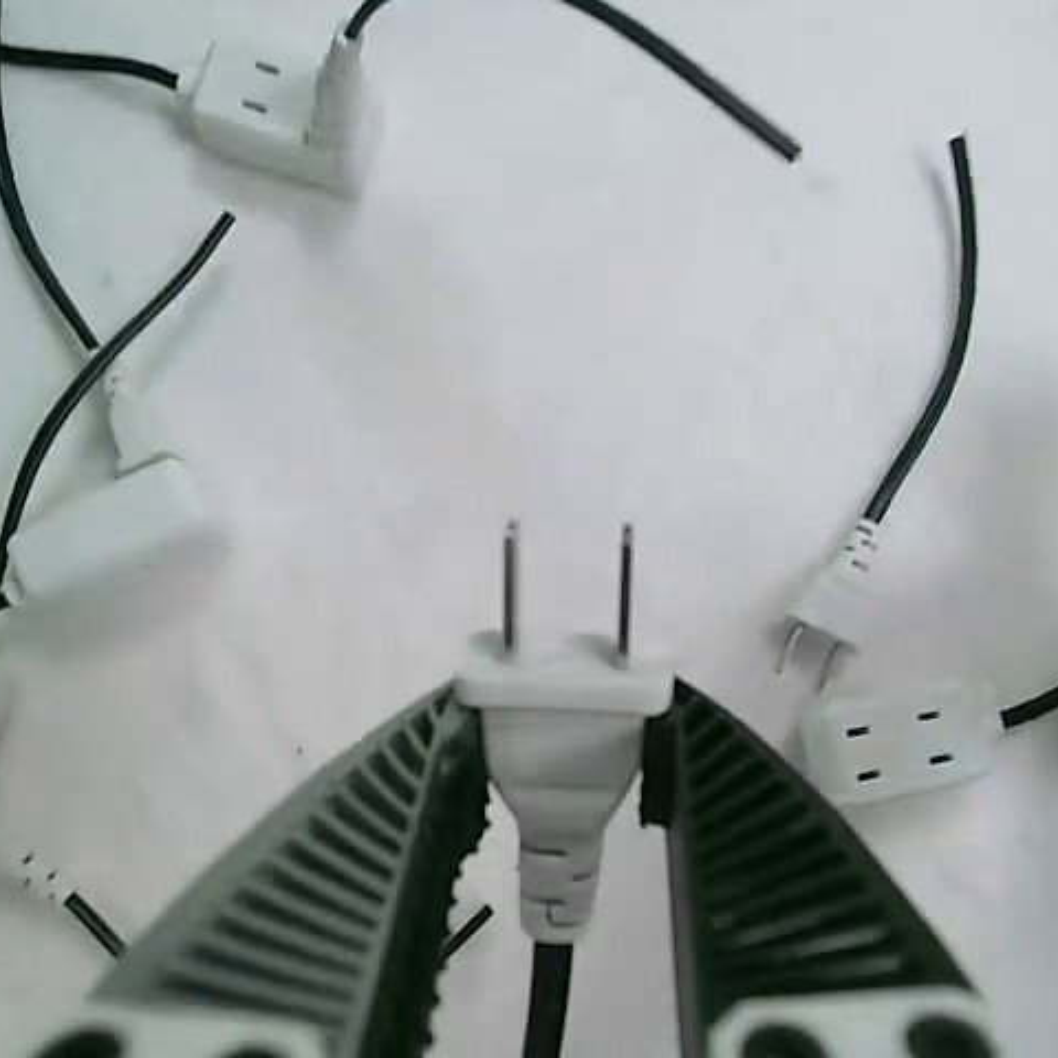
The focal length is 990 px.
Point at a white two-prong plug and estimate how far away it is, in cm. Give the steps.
Location: (565, 706)
Edge pixels: (457, 691), (640, 754)
Apparent span = √((640 − 457)² + (754 − 691)²) = 194 px
Real span ≈ 2.3 cm
Depth = focal length × real span ÷ apparent span = 990 × 2.3 ÷ 194 = 11.7 cm
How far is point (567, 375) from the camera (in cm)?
30.7
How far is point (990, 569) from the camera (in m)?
0.302
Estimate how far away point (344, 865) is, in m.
0.094
